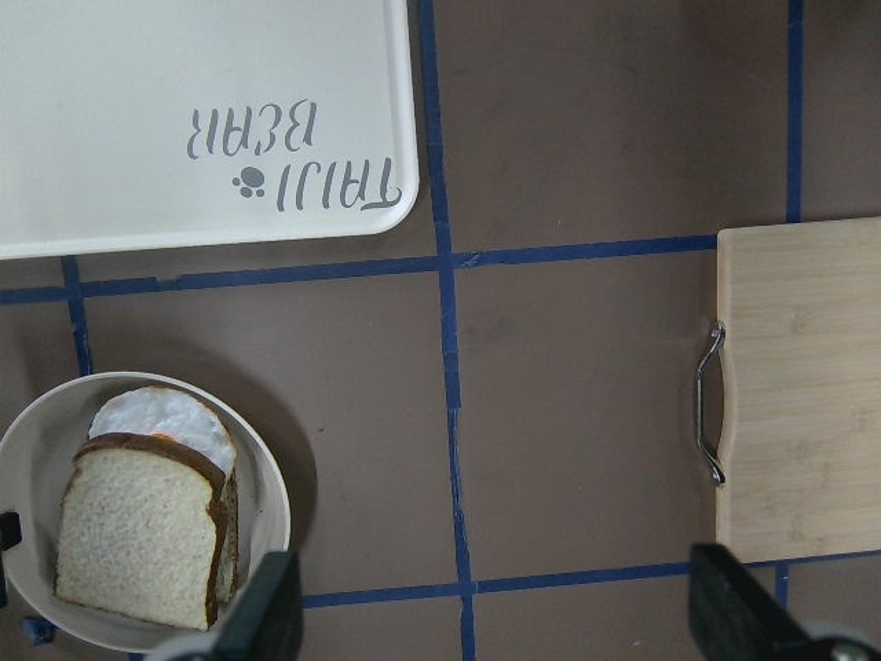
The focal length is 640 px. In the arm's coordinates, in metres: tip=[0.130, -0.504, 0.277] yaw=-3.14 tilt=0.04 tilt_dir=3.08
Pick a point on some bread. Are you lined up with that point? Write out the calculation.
Bread: at (145, 508)
Spot straight below the gripper: (445, 368)
Offset right in the image ≈ -0.192 m
Offset up in the image ≈ -0.077 m
Image right, in the arm's axes = (cos(yaw), sin(yaw)) = (cos(-3.14), sin(-3.14)) = (-1.000, -0.002)
Image up, in the arm's axes = (-sin(yaw), cos(yaw)) = (0.002, -1.000)
Move = offset right × image right + offset up × image up = -0.192 × (-1.000, -0.002) + (-0.077) × (0.002, -1.000) = (0.192, 0.077) m
New position = tip + move = (0.130, -0.504) + (0.192, 0.077) = (0.322, -0.427) m
Length of the move = √(0.192² + 0.077²) = 0.207 m
Lined up (within 0.02 m)? 0.207 ≥ 0.02, so no
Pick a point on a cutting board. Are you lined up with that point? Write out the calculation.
Cutting board: at (800, 285)
Spot straight below the gripper: (445, 368)
Offset right in the image ≈ 0.237 m
Offset up in the image ≈ 0.052 m
Image right, in the arm's axes = (cos(yaw), sin(yaw)) = (cos(-3.14), sin(-3.14)) = (-1.000, -0.002)
Image up, in the arm's axes = (-sin(yaw), cos(yaw)) = (0.002, -1.000)
Move = offset right × image right + offset up × image up = 0.237 × (-1.000, -0.002) + 0.052 × (0.002, -1.000) = (-0.237, -0.052) m
New position = tip + move = (0.130, -0.504) + (-0.237, -0.052) = (-0.107, -0.556) m
Length of the move = √((-0.237)² + (-0.052)²) = 0.243 m
Lined up (within 0.02 m)? 0.243 ≥ 0.02, so no
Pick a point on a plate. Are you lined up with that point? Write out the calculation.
Plate: at (41, 444)
Spot straight below the gripper: (445, 368)
Offset right in the image ≈ -0.277 m
Offset up in the image ≈ -0.045 m
Image right, in the arm's axes = (cos(yaw), sin(yaw)) = (cos(-3.14), sin(-3.14)) = (-1.000, -0.002)
Image up, in the arm's axes = (-sin(yaw), cos(yaw)) = (0.002, -1.000)
Move = offset right × image right + offset up × image up = -0.277 × (-1.000, -0.002) + (-0.045) × (0.002, -1.000) = (0.277, 0.046) m
New position = tip + move = (0.130, -0.504) + (0.277, 0.046) = (0.407, -0.458) m
Length of the move = √(0.277² + 0.046²) = 0.281 m
Lined up (within 0.02 m)? 0.281 ≥ 0.02, so no
